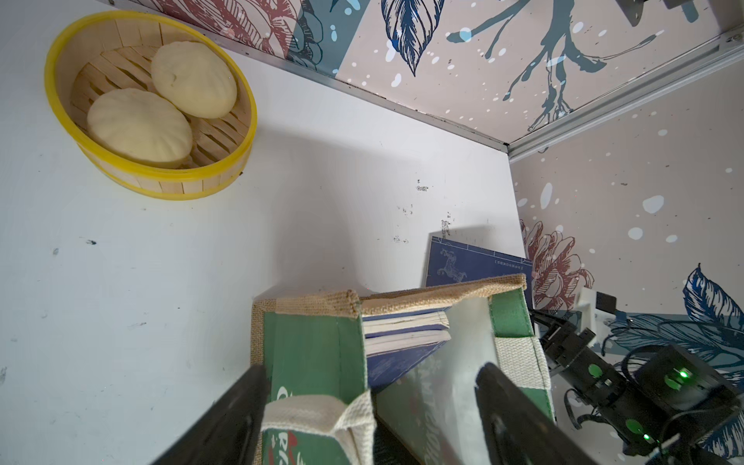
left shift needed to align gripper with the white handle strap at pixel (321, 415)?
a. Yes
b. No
a

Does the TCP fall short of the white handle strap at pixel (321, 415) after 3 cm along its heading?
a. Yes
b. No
b

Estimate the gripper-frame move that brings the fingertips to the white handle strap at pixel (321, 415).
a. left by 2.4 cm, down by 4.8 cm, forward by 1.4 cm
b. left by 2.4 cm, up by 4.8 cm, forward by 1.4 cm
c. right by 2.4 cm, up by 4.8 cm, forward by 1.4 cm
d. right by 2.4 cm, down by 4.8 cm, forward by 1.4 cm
a

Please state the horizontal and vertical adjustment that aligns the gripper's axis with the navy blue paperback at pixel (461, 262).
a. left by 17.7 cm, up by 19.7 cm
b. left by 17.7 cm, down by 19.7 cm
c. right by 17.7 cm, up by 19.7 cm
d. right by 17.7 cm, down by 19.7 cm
d

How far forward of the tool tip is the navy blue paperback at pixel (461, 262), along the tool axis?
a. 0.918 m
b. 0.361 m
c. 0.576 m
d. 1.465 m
b

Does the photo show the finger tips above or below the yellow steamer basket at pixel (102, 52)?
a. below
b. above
a

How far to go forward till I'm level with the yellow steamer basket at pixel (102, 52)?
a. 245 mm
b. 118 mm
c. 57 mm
a

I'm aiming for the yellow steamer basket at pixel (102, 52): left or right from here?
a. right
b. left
b

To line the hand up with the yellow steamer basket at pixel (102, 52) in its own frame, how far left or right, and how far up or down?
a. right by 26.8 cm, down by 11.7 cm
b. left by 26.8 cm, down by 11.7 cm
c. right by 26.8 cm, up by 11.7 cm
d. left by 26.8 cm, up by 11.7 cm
d

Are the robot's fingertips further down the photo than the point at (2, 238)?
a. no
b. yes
b

